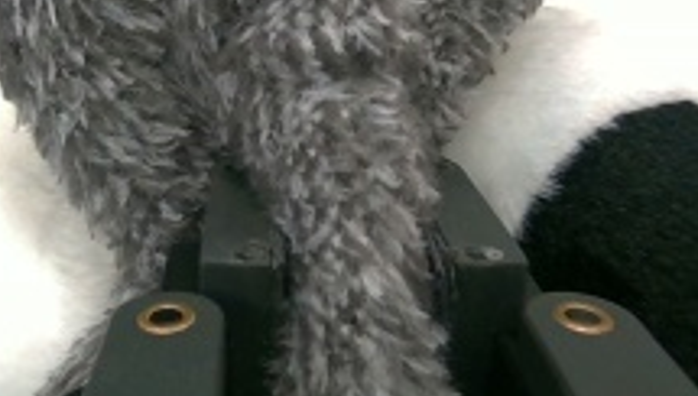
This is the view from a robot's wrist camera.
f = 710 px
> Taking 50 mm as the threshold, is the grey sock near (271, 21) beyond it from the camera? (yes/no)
yes
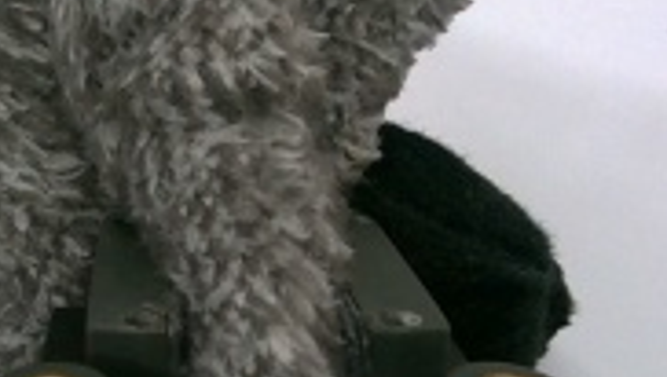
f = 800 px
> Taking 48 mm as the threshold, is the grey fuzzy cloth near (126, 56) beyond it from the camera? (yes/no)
yes
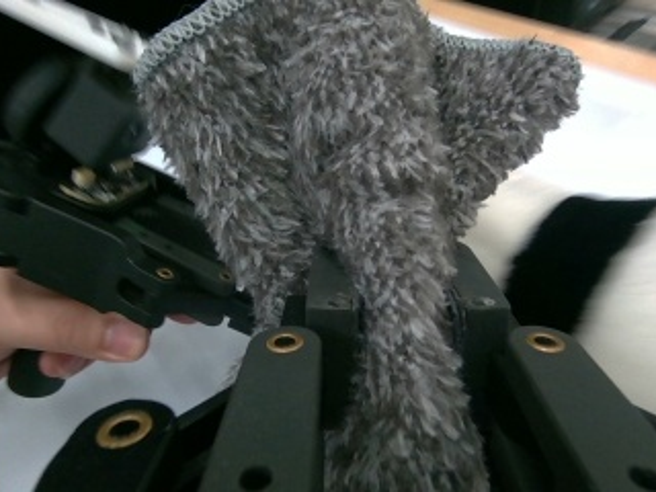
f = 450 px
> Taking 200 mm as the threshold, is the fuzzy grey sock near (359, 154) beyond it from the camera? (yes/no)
no
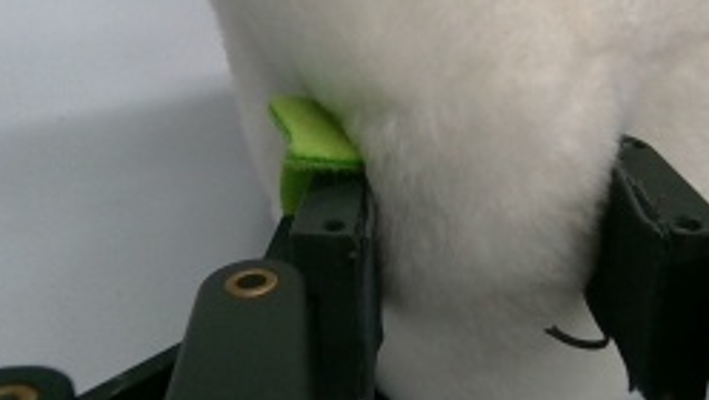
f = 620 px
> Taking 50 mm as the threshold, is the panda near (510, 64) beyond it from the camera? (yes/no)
yes
